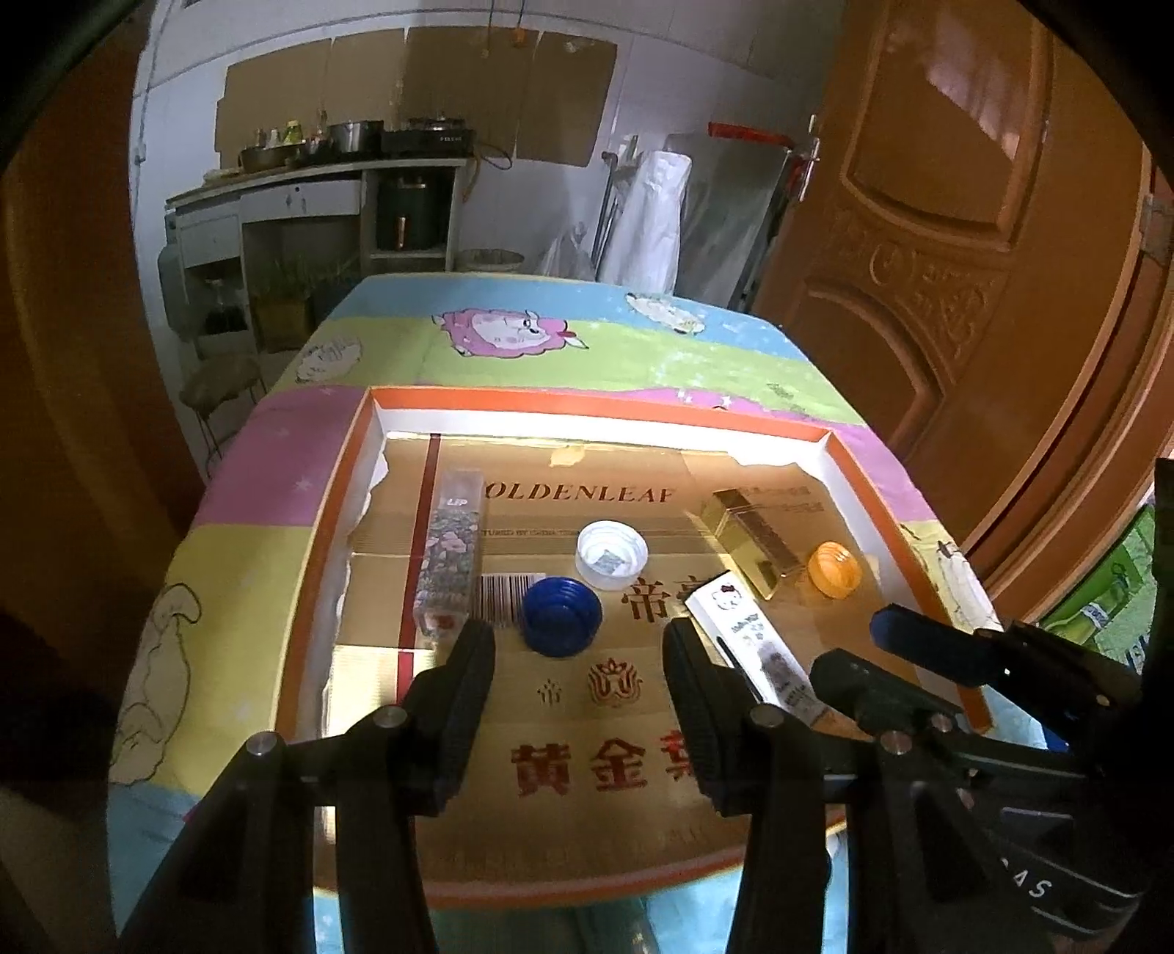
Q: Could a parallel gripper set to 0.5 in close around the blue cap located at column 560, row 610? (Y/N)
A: N
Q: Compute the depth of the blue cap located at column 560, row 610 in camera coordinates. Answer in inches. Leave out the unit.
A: 6.4
